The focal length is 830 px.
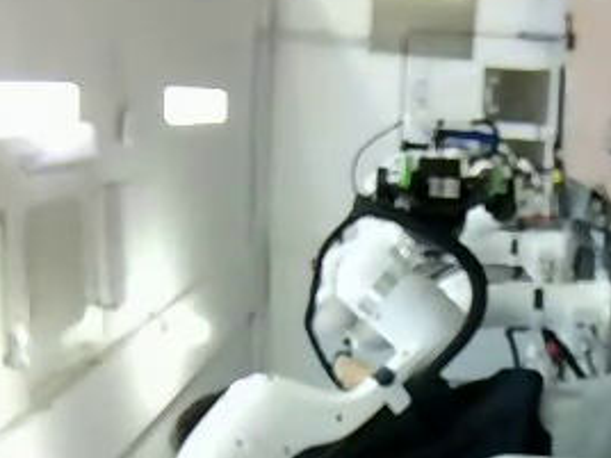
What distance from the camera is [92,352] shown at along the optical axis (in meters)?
3.209

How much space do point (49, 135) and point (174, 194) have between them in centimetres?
122.9

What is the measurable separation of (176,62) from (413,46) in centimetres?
190.8

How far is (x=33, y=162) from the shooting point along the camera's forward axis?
2.753 metres

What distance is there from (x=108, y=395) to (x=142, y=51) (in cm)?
150.0

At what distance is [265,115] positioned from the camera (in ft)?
18.262

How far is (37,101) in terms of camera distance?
2.790 metres

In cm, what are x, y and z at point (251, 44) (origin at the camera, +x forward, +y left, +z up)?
(522.5, 35.9, 117.0)

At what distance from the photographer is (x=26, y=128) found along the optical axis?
2.724 metres

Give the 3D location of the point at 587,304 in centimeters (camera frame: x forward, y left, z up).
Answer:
(185.1, -64.9, -16.7)

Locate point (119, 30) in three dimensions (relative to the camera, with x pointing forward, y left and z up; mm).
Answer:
(3415, 794, 841)

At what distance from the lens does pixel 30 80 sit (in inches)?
108.47

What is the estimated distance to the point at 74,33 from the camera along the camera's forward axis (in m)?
3.040

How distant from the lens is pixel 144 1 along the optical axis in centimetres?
364.9

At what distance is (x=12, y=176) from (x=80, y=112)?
0.551 metres

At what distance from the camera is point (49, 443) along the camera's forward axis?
9.165 feet
